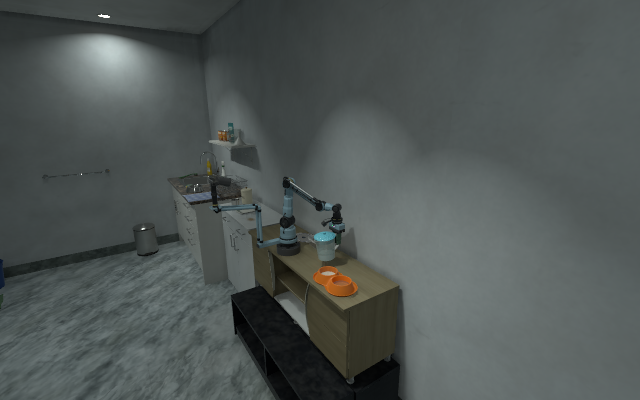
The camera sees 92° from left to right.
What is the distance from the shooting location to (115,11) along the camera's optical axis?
3.025m

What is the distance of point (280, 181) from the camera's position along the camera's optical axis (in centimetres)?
266.9

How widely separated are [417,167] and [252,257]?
1606 mm

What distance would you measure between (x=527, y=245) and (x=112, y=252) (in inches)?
174.82

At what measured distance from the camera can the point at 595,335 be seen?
96.0cm

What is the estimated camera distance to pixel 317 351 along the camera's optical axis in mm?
1828

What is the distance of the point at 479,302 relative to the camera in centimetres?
127.3

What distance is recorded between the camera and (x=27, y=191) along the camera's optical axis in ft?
11.008

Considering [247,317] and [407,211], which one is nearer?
[407,211]

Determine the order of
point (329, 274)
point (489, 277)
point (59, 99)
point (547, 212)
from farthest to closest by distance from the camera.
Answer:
point (59, 99)
point (329, 274)
point (489, 277)
point (547, 212)

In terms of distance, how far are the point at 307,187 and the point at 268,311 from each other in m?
0.936

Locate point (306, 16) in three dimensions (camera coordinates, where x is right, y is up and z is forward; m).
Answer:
(-0.086, 1.169, 1.963)

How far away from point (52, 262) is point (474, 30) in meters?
4.651

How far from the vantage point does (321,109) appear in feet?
6.525

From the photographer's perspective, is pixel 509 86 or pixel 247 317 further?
pixel 247 317

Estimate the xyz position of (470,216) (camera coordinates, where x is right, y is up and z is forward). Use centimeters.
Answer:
(60.8, -6.7, 124.5)

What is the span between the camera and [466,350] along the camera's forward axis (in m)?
1.364

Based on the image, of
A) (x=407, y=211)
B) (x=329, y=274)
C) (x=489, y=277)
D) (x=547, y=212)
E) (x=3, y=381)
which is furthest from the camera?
(x=3, y=381)

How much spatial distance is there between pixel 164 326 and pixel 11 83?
9.578 ft

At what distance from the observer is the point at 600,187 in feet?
2.930

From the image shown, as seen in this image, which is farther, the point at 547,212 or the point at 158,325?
the point at 158,325

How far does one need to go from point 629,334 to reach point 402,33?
1341 mm

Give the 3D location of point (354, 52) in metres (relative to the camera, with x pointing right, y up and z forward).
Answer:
(0.185, 0.791, 1.651)
